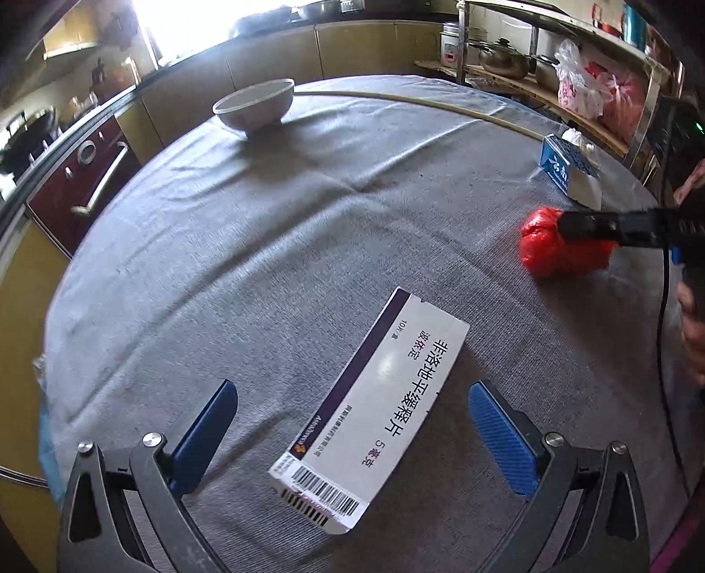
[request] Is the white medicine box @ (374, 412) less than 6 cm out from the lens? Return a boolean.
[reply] False
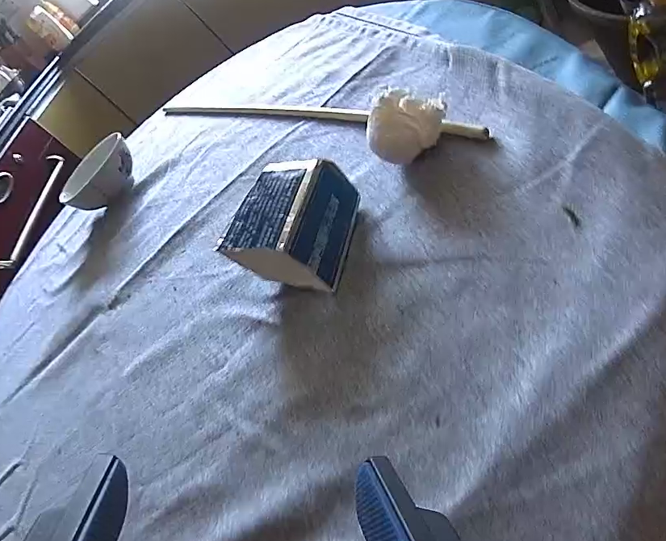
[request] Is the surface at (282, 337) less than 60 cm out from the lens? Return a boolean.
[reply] True
